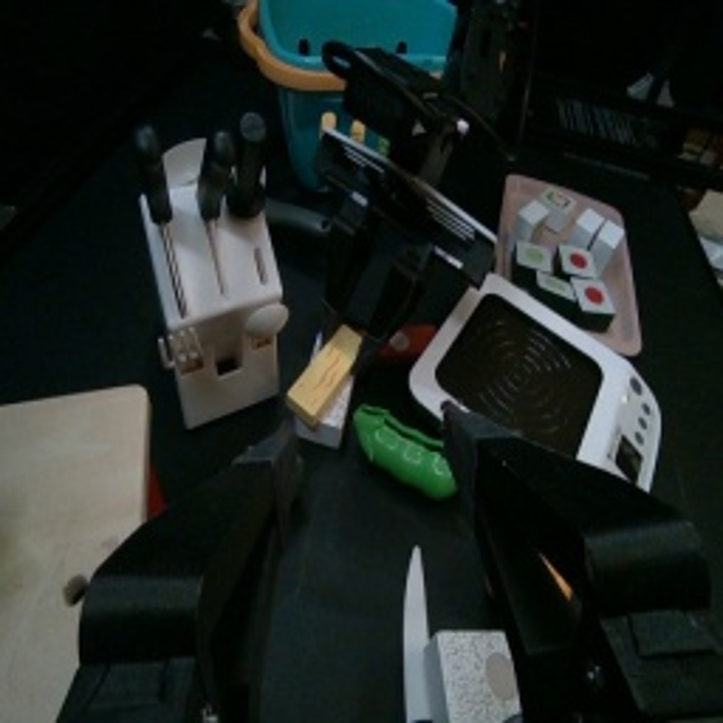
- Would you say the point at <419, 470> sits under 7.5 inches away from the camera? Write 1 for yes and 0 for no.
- 0
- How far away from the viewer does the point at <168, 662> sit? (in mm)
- 69 millimeters
